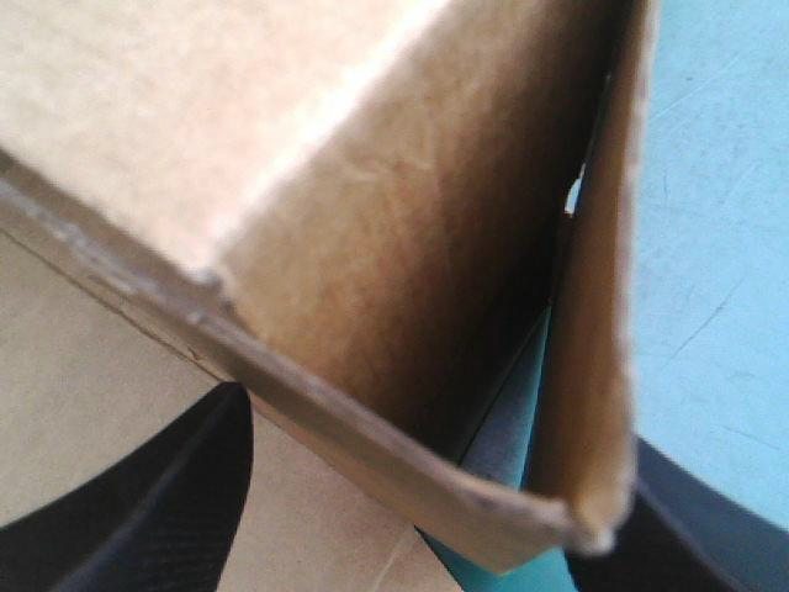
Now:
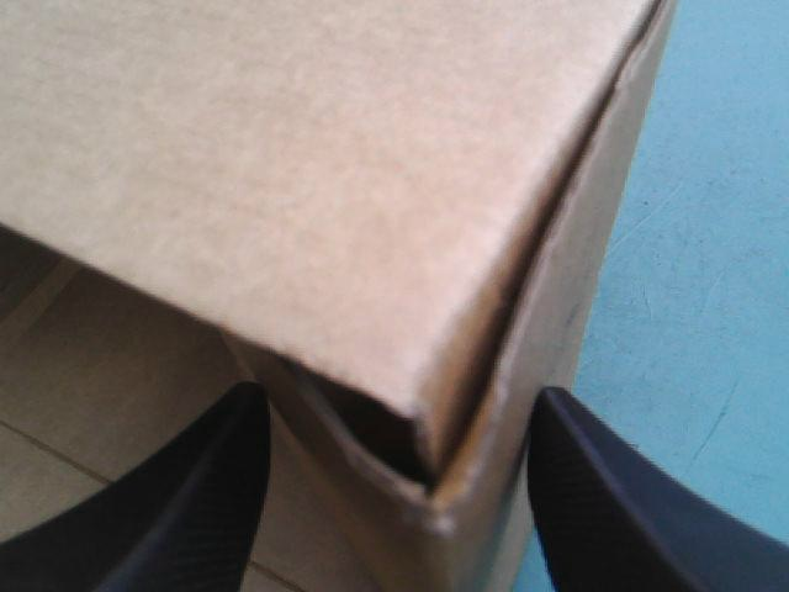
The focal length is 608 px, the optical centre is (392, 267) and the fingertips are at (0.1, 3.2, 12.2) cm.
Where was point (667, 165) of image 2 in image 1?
[724, 37]
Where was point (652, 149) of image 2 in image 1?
[713, 17]
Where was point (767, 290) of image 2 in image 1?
out of view
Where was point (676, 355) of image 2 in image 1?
[684, 245]
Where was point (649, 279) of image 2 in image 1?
[674, 163]
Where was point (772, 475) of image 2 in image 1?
[758, 374]
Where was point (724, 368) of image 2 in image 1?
[732, 262]
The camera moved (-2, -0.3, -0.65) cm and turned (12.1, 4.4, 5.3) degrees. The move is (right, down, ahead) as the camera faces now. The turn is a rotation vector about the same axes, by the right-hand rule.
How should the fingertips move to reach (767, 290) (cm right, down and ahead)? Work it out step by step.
Match in image 1: out of view, so can't triangulate
Estimated depth ≈ 26.6 cm
Right of the camera ≈ 16.2 cm
Down from the camera ≈ 1.0 cm
Offset = (right, down, depth) - fingertips = (16.2, 1.0, 26.6) - (0.1, 3.2, 12.2) = (16.1, -2.2, 14.4) cm
Would the fingertips close on that exact spot? no
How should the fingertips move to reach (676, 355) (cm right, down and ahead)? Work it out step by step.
Match in image 1: (684, 245)
Lens distortion: small
Without the rotation = (684, 245) rotated by (-12.1, -4.4, -5.3) degrees = (634, 349)
Shift in x = 634 - 676 = -42 px
Pixels from centre = 634 - 392 = 242 px
Depth = (focal length * move right - pixels from centre * move ahead) / shift = (608 * (-2) - 242 * (-0.65)) / (-42) = (-1216 - (-157.3)) / (-42) = -1058.7 / (-42) = 25.2 cm
Right of the camera ≈ 11.6 cm
Down from the camera ≈ 3.6 cm
Offset = (right, down, depth) - fingertips = (11.6, 3.6, 25.2) - (0.1, 3.2, 12.2) = (11.5, 0.4, 13.0) cm
Would the fingertips close on that exact spot? no
